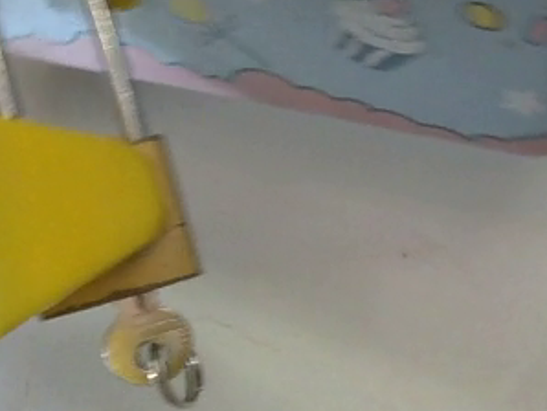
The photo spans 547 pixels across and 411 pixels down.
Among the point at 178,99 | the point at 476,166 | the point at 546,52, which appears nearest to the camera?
the point at 546,52

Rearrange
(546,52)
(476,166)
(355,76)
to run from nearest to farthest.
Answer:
(546,52), (355,76), (476,166)

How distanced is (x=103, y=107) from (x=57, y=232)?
5.03 inches

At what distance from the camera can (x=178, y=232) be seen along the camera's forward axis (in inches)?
4.81

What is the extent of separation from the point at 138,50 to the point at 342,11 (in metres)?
0.056

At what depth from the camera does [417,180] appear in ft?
0.604

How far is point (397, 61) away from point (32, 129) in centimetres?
6.4

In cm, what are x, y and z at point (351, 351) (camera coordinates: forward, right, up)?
(18.0, 1.9, -3.6)

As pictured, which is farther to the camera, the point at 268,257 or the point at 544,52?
the point at 268,257

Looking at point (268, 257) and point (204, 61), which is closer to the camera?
point (204, 61)

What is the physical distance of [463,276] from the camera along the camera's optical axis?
0.575ft

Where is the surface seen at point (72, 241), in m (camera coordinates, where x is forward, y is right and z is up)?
(0.104, -0.030, -0.005)

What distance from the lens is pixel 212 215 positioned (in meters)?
0.202

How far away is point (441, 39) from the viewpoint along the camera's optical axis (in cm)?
12.1

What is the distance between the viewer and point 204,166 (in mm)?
206

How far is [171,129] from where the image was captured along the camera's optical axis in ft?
0.698

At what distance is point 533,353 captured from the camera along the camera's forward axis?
16.6 centimetres

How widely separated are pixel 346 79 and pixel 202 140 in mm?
75

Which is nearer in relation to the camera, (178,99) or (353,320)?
(353,320)

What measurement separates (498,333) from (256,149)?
78 millimetres

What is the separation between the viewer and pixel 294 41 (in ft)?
0.453

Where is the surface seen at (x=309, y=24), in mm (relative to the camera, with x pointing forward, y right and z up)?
(132, 6, 32)
